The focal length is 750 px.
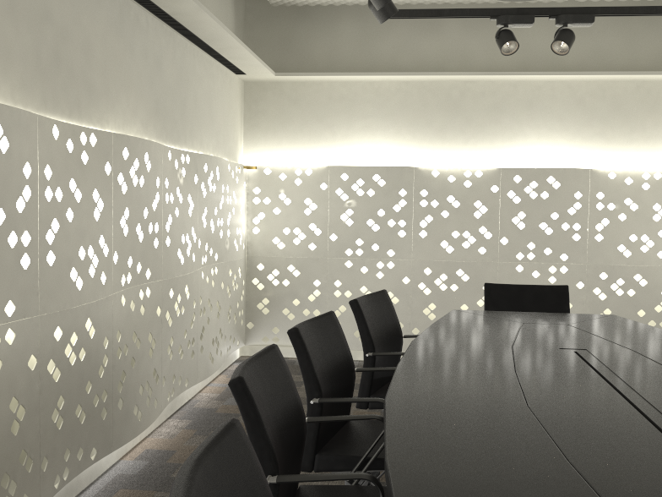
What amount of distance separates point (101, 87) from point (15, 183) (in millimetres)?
882

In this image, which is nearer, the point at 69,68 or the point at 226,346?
the point at 69,68

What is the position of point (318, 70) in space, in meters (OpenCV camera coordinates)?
(-0.09, -1.28, 5.41)

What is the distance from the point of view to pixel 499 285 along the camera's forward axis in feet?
12.3

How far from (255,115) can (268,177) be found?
49 centimetres

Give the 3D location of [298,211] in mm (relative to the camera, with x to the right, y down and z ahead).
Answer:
(-232, -262, 5337)

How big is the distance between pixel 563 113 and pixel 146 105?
3.03m

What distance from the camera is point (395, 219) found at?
5.26 metres

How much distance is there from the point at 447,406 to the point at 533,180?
3.61 metres

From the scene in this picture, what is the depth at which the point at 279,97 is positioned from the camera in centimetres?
545

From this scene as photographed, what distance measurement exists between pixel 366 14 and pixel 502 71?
1050 millimetres

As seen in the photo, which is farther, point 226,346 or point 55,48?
point 226,346

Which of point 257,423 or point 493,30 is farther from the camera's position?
point 493,30

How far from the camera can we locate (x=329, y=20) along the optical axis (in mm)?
5378

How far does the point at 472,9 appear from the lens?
3.66 m

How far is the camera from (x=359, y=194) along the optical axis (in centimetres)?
542

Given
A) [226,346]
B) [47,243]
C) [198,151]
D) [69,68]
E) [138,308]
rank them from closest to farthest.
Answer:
[47,243], [69,68], [138,308], [198,151], [226,346]

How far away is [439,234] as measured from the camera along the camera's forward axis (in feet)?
17.1

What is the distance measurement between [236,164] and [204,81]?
2.57 ft

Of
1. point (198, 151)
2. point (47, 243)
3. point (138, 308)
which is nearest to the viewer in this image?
point (47, 243)

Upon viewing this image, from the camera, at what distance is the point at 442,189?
5.22 m

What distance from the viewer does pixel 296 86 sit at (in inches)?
214

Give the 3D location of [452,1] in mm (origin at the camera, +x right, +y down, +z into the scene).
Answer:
(806, -1644, 4983)
